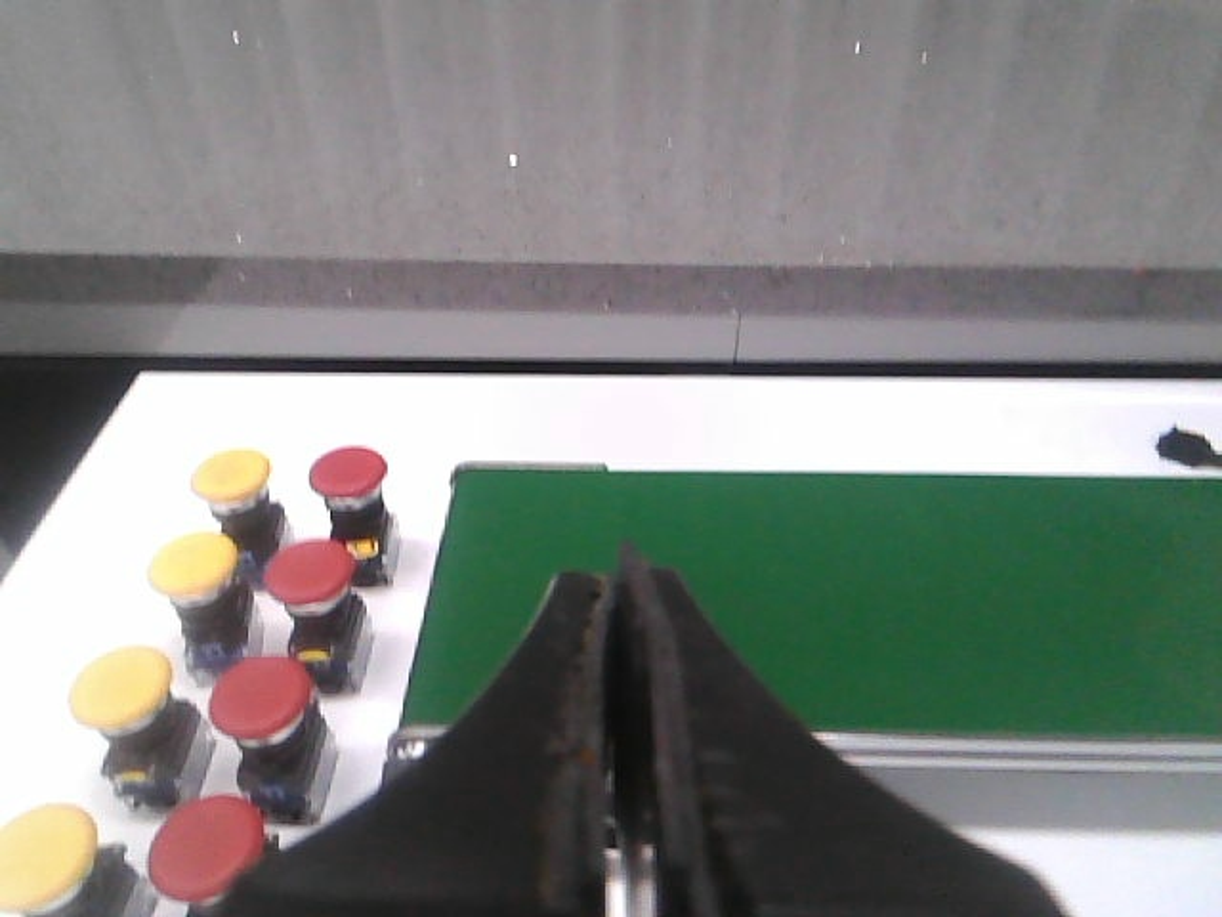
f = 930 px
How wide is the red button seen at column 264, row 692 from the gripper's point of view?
About 1.5 in
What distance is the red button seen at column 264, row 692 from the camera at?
About 14.6 in
